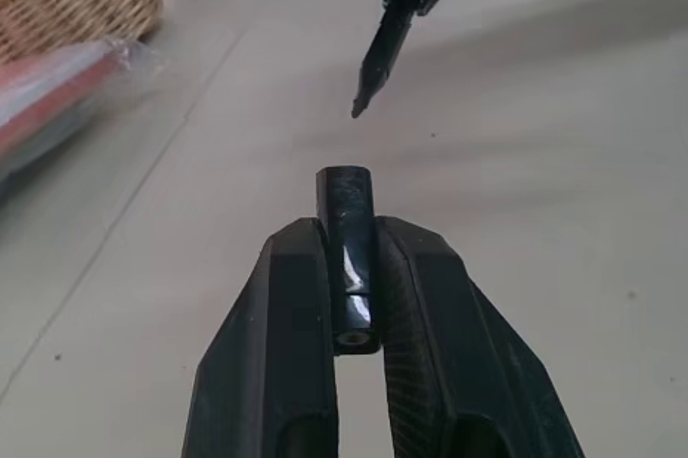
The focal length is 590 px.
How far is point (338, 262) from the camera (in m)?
0.092
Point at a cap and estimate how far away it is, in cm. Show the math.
Position in the image: (346, 222)
Opposite edges: (341, 165), (361, 353)
Span in the image = √((361 - 341)² + (353 - 165)²) = 189 px
Actual span ≈ 3.2 cm
Depth = focal length · actual span / span in the image = 590 · 3.2 / 189 = 10.0 cm
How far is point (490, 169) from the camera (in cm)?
24.4
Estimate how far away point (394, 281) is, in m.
0.081
